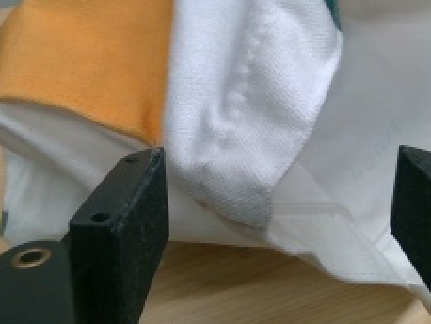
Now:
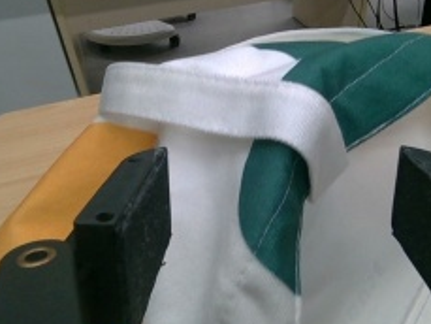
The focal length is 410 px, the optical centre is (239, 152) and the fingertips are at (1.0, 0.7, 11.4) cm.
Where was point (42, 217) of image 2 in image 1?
[56, 3]
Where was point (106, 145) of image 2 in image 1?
out of view
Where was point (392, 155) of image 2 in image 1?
[410, 34]
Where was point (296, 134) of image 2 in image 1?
out of view
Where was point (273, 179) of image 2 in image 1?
out of view
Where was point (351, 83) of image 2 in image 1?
out of view
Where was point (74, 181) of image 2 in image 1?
out of view
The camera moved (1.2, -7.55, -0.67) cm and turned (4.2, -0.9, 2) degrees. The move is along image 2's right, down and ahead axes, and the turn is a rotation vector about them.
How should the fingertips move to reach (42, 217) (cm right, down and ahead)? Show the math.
In image 1: (56, 3)
Lens distortion: small
Corrected for the turn = (56, 3) rotated by (-4.2, 0.9, -2) degrees = (63, 43)
Parallax in y = 43 − 217 = -174 px
Pixels from centre = 43 − 152 = -109 px
Depth = (focal length × move down − pixels from centre × move ahead) / parallax = (410 × (-7.55) − (-109) × (-0.67)) / (-174) = (-3095.5 − 73.03) / (-174) = -3168.53 / (-174) = 18.2 cm
Right of the camera = (x − centre x) × depth / focal length = (42 − 239) × 18.2 / 410 = -8.7 cm
Down from the camera = (y − centre y) × depth / focal length = (217 − 152) × 18.2 / 410 = 2.9 cm
From the fingertips = (right, down, depth) − fingertips = (-8.7, 2.9, 18.2) − (1.0, 0.7, 11.4) = (-9.7, 2.2, 6.8) cm
Would the fingertips close on that exact spot? no
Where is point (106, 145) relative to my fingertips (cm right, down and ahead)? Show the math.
In image 1: out of view, so can't triangulate
Estimated depth ≈ 19.6 cm
Right of the camera = (x − centre x) × depth / focal length = (106 − 239) × 19.6 / 410 = -6.4 cm
Down from the camera = (y − centre y) × depth / focal length = (145 − 152) × 19.6 / 410 = -0.3 cm
From the fingertips = (right, down, depth) − fingertips = (-6.4, -0.3, 19.6) − (1.0, 0.7, 11.4) = (-7.4, -1.0, 8.2) cm
Would the fingertips close on that exact spot? no
